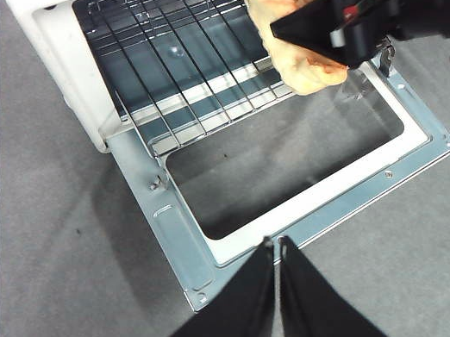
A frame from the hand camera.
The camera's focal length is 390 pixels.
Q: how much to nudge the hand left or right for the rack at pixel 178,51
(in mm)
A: Left by 102 millimetres.
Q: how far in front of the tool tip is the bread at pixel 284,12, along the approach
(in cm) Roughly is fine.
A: ~22 centimetres.
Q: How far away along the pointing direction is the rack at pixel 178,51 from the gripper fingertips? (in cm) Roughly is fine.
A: ~30 centimetres.
